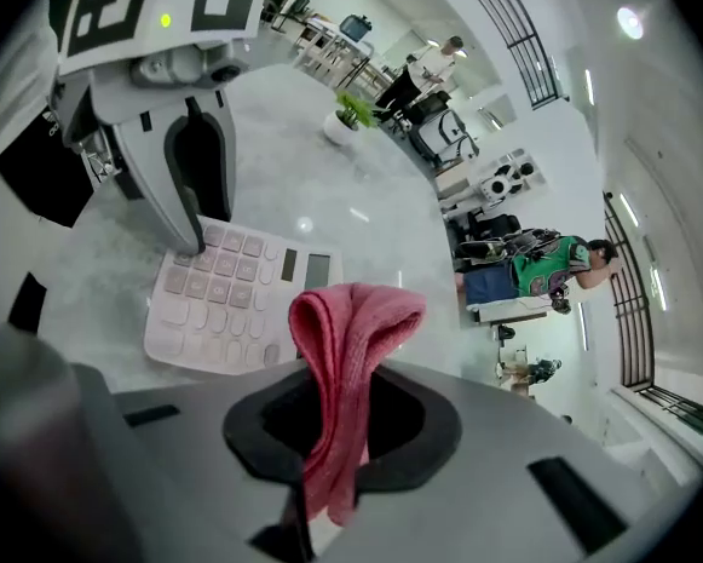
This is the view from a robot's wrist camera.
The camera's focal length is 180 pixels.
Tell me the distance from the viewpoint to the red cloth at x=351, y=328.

0.08 metres

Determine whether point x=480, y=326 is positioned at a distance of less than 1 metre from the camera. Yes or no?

no

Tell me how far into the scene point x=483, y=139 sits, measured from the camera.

2.65 metres

